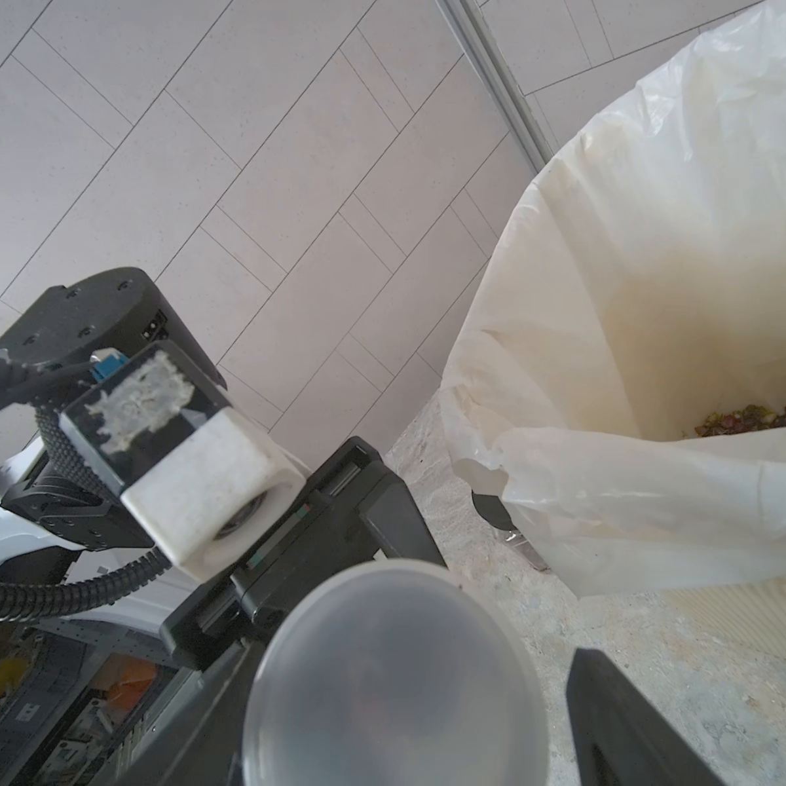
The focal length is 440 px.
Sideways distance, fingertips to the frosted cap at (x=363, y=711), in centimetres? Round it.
1 to the left

